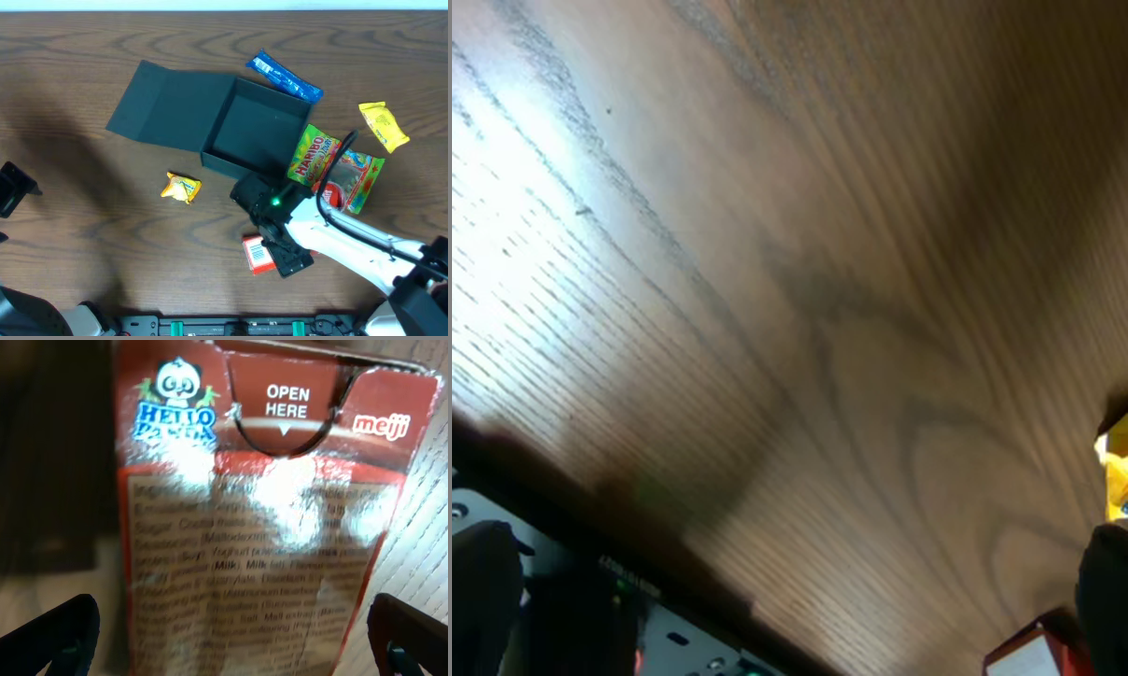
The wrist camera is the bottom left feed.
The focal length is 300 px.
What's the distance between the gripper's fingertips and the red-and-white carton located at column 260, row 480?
I'd put it at 5.6 cm.
